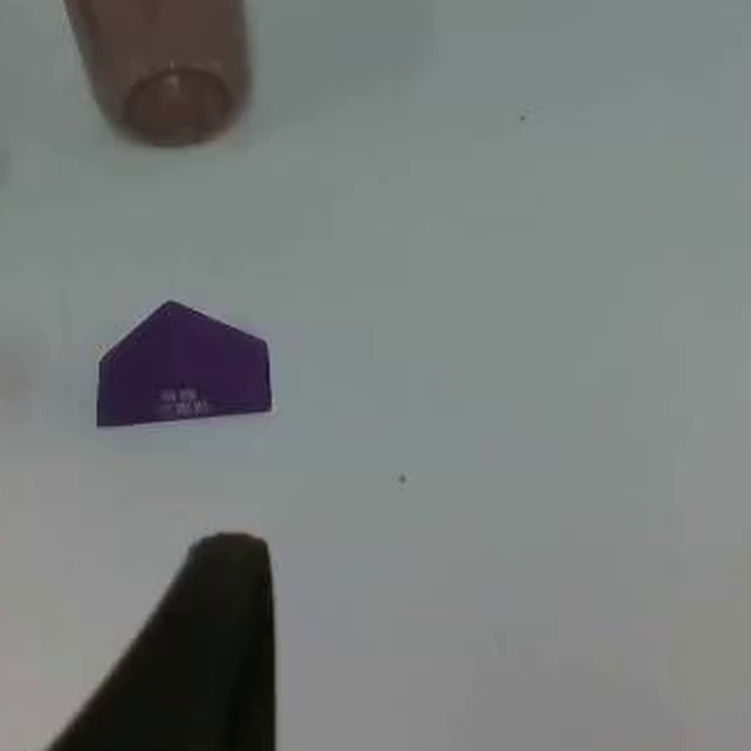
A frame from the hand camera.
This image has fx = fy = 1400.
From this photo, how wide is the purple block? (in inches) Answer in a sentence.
From the image, the width of the purple block is estimated at 2 inches.
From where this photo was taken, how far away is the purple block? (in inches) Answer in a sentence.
Along the camera's viewing axis, the purple block is 19 inches out.
